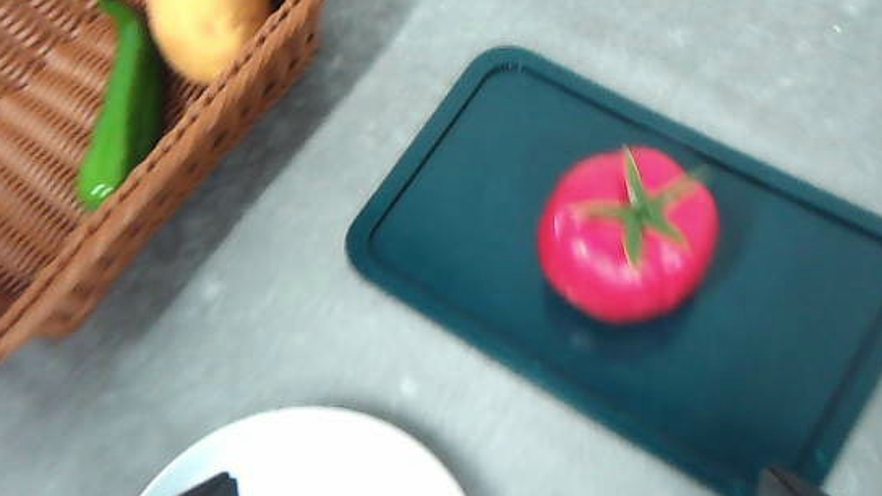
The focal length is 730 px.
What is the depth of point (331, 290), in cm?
39.0
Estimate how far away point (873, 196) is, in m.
0.374
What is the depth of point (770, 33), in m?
0.409
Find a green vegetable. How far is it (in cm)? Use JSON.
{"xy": [122, 111], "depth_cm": 39.0}
